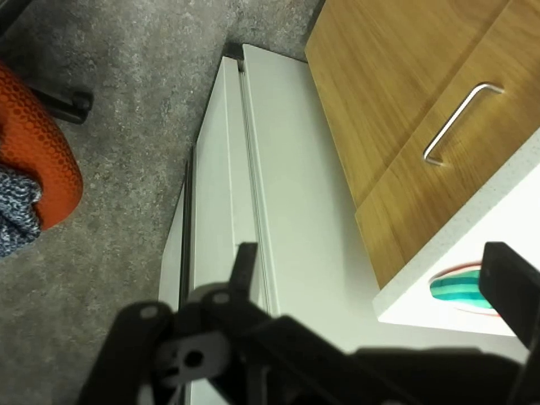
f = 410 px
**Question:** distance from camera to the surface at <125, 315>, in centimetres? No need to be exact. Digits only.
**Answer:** 11

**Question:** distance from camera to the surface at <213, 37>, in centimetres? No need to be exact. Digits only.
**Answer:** 112

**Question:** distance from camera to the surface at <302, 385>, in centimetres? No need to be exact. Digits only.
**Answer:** 8

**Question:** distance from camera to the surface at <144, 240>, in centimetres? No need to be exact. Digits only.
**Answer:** 162

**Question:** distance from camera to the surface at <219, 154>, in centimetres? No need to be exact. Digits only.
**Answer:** 82

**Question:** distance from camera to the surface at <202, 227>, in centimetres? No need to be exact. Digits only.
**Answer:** 84

